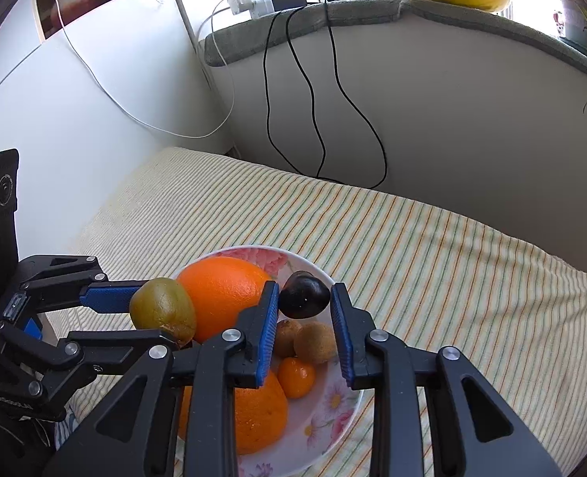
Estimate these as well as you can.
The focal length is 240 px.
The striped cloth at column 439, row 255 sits 18 centimetres from the camera.
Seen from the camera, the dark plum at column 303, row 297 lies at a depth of 11 centimetres.
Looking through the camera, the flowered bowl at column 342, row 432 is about 10 centimetres away.
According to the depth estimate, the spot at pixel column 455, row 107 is 23 centimetres from the camera.
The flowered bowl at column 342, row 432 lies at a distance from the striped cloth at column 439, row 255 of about 16 centimetres.
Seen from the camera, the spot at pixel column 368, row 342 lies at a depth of 7 centimetres.
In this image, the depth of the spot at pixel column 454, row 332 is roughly 14 centimetres.
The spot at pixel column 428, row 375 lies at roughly 6 centimetres from the camera.
